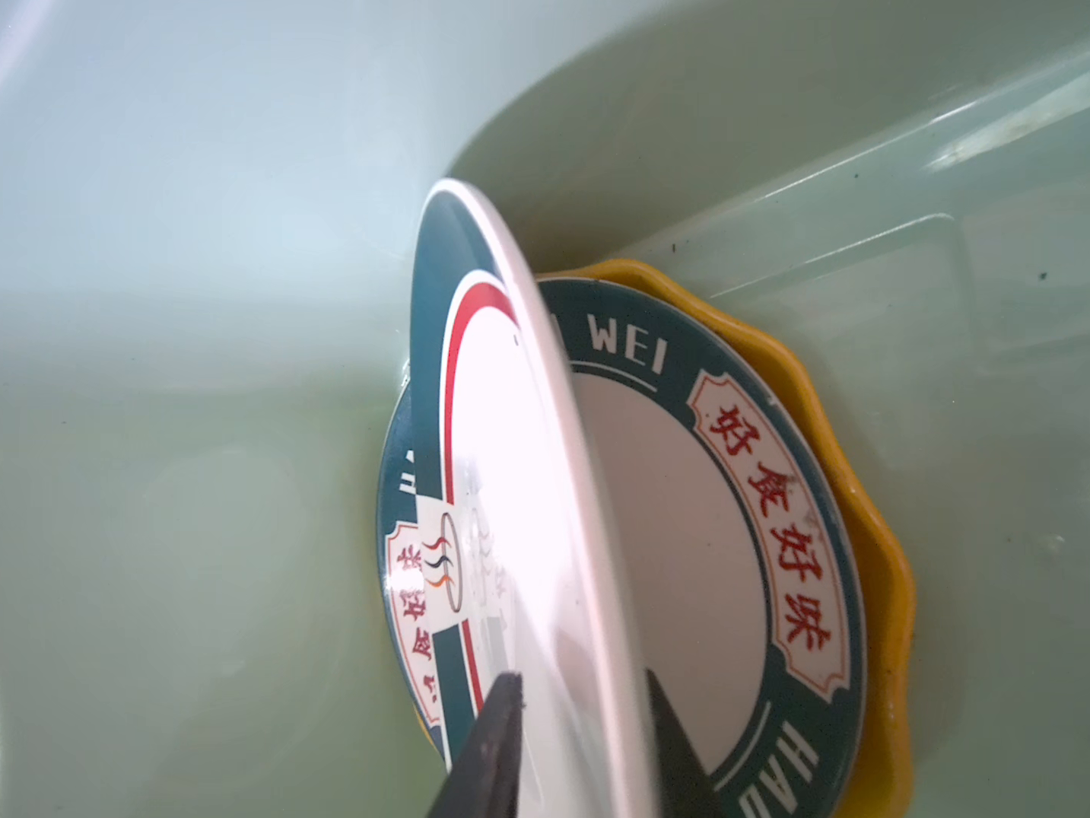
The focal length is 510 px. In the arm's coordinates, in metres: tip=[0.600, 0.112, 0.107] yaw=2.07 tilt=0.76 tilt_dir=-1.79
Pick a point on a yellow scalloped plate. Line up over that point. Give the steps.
Yellow scalloped plate: at (879, 784)
Where the gripper would land: (654, 628)
Offset right in the picture ~ 0.045 m
Offset up in the picture ~ -0.032 m
Picture right, in the arm's axes = (cos(yaw), sin(yaw)) = (cos(2.07), sin(2.07)) = (-0.479, 0.878)
Picture up, in the arm's axes = (-sin(yaw), cos(yaw)) = (-0.878, -0.479)
Move = offset right * picture right + offset up * picture up = 0.045 * (-0.479, 0.878) + (-0.032) * (-0.878, -0.479) = (0.007, 0.055) m
New position = tip + move = (0.600, 0.112) + (0.007, 0.055) = (0.607, 0.167) m
Distance to move = sqrt(0.007**2 + 0.055**2) = 0.055 m
Lined up already (within 0.02 m)? 0.055 >= 0.02, so no
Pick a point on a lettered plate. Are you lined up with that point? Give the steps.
Lettered plate: at (499, 552)
Where the gripper would land: (654, 628)
Offset right in the picture ~ -0.038 m
Offset up in the picture ~ 0.015 m
Picture right, in the arm's axes = (cos(yaw), sin(yaw)) = (cos(2.07), sin(2.07)) = (-0.479, 0.878)
Picture up, in the arm's axes = (-sin(yaw), cos(yaw)) = (-0.878, -0.479)
Move = offset right * picture right + offset up * picture up = -0.038 * (-0.479, 0.878) + 0.015 * (-0.878, -0.479) = (0.005, -0.041) m
New position = tip + move = (0.600, 0.112) + (0.005, -0.041) = (0.605, 0.071) m
Distance to move = sqrt(0.005**2 + (-0.041)**2) = 0.041 m
Lined up (within 0.02 m)? 0.041 >= 0.02, so no
